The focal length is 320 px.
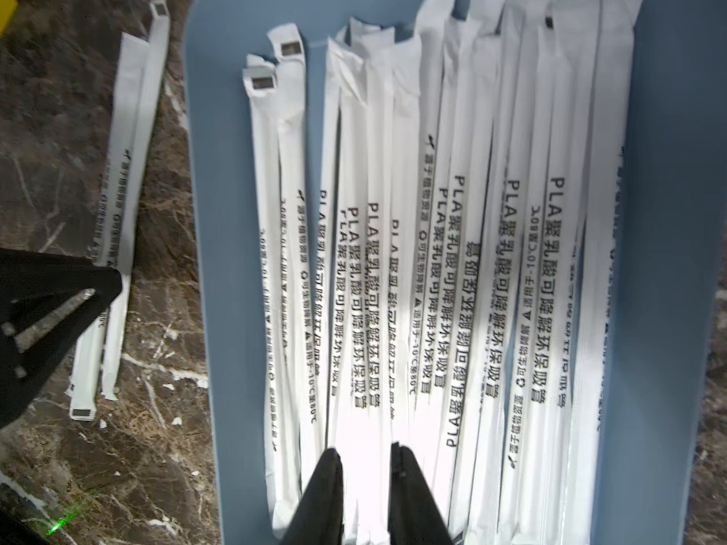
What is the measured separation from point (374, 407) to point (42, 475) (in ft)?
0.985

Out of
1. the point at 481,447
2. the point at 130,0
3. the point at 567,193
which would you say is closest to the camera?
the point at 567,193

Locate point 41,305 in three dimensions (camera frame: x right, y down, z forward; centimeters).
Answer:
(-16.1, 1.5, 16.0)

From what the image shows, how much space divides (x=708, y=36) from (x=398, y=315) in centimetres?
13.7

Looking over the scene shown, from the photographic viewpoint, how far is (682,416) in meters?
0.111

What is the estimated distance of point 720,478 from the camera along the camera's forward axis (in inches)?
5.44

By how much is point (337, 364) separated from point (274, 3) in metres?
0.154

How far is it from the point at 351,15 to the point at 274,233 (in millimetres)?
97

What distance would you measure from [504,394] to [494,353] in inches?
0.78

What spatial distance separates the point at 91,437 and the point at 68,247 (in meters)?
0.133

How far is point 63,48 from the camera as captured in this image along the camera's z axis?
0.204 meters

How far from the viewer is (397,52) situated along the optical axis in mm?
137

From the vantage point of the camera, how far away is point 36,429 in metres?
0.256

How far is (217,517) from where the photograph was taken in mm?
216

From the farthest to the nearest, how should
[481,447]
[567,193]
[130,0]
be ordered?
[130,0]
[481,447]
[567,193]

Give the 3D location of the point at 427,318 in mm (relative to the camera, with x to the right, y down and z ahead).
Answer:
(30, 20, 154)

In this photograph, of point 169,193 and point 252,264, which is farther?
point 169,193

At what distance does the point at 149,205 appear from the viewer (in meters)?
0.201

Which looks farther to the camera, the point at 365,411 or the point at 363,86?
the point at 365,411

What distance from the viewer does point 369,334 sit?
15.9cm

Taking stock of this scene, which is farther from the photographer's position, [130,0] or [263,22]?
[130,0]

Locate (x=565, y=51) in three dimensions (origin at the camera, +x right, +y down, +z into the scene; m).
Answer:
(0.078, -0.080, 0.126)

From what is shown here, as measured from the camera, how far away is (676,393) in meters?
0.114
